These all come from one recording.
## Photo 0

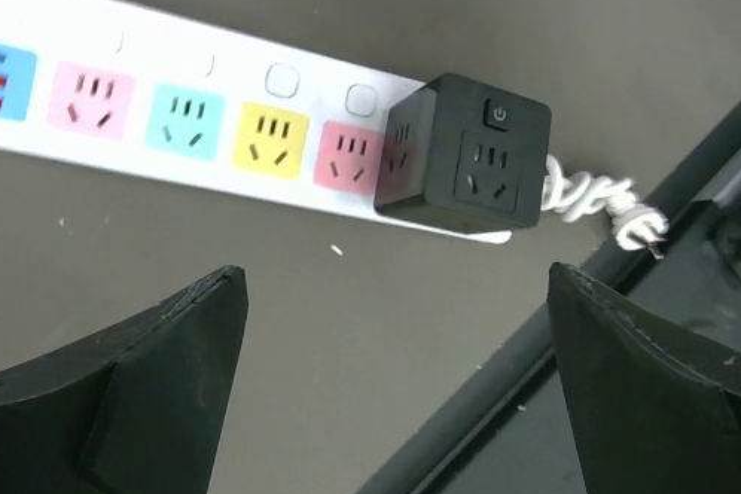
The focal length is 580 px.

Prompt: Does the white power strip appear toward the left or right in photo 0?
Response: left

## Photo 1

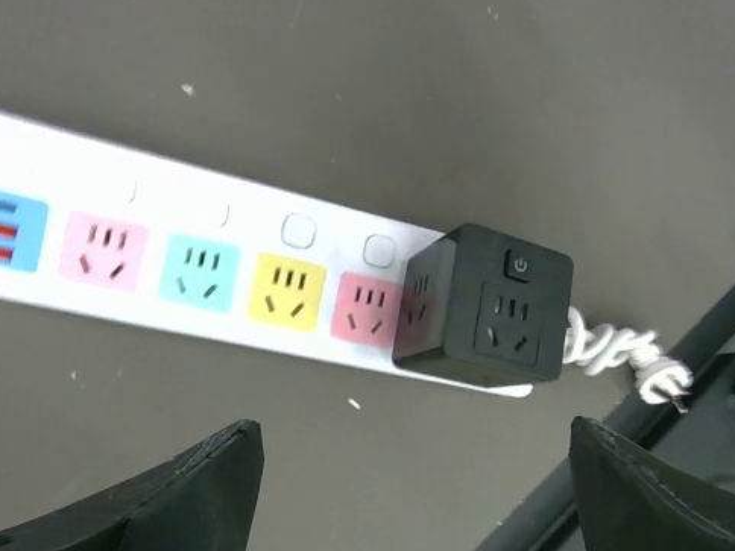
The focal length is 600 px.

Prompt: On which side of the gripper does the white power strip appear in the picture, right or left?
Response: left

